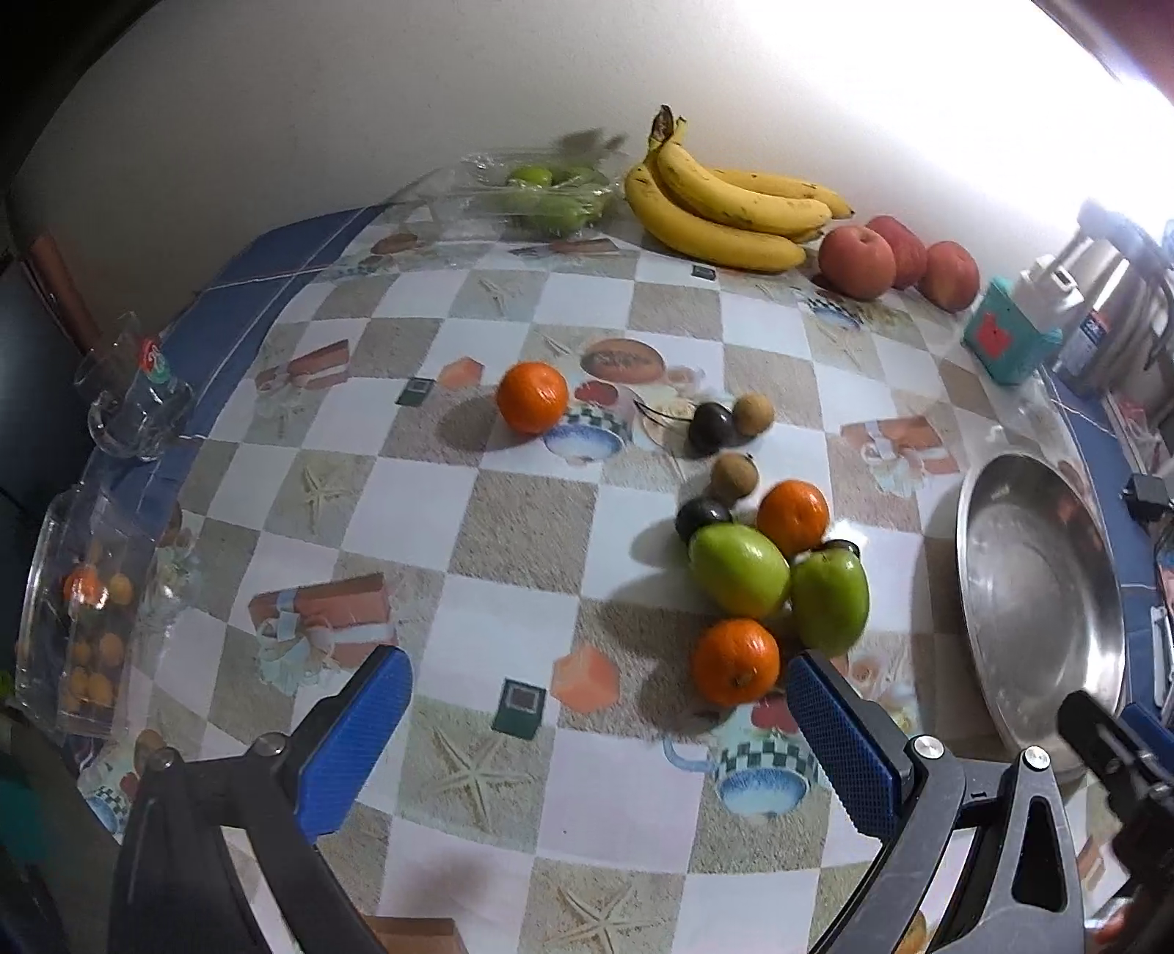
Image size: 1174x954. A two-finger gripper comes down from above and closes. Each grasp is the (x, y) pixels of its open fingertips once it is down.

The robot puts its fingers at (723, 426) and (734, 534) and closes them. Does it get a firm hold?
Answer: No

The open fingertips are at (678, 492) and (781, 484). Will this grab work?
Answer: Yes

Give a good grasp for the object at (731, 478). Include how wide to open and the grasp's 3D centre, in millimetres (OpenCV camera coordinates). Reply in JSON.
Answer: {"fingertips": [[691, 465], [769, 506]], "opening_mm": 47, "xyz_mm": [72, -16, 230]}

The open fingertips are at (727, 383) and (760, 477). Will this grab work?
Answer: No

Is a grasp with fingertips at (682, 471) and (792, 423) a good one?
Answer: No

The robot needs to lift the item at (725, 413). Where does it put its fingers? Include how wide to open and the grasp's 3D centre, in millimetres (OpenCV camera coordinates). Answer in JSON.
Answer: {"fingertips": [[668, 452], [778, 406]], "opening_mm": 82, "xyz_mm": [76, -52, 247]}

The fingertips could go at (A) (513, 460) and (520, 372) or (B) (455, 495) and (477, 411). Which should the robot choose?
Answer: A

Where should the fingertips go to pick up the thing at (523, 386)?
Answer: [[481, 420], [586, 402]]

